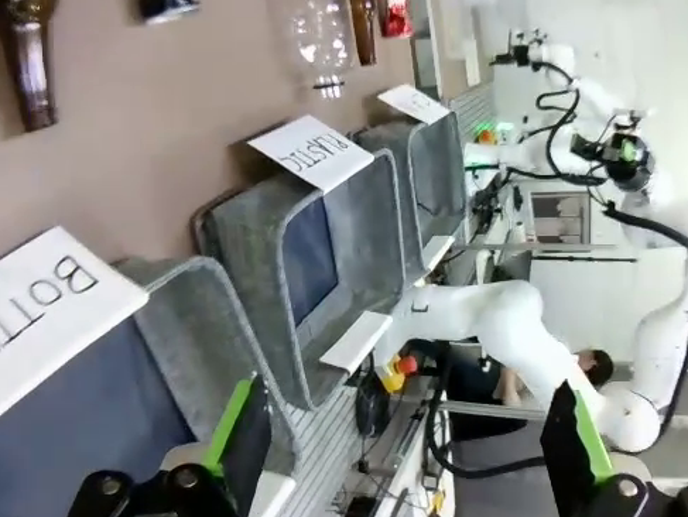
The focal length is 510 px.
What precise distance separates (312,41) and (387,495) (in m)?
0.874

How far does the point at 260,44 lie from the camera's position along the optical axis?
523 mm

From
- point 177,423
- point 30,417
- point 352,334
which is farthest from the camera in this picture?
point 352,334

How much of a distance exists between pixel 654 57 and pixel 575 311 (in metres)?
1.539

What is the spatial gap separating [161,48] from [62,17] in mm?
105

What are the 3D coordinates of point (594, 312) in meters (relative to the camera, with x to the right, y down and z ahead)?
(1.489, 0.316, 2.796)

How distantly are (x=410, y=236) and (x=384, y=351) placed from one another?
1.153 feet

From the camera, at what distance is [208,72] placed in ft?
1.487

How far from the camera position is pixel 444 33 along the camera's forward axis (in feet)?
5.142

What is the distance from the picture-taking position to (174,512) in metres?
0.088

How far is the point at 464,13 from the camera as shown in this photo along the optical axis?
171.4 cm

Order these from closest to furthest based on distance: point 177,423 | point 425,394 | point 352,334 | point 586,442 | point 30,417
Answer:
point 586,442 → point 30,417 → point 177,423 → point 352,334 → point 425,394

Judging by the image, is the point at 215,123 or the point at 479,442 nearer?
the point at 215,123

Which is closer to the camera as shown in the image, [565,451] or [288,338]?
[565,451]

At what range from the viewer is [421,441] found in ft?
3.776

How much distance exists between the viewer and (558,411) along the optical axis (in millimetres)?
132

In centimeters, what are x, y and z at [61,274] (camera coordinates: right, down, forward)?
(-17.0, 0.9, 27.7)

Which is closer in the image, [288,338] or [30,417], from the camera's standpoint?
[30,417]

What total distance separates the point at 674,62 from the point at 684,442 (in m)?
2.180

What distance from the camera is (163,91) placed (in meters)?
0.403

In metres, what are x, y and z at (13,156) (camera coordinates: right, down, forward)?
(-0.215, -0.068, 0.282)

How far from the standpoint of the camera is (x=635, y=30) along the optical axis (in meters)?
2.173

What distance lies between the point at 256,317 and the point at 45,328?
8.48 inches
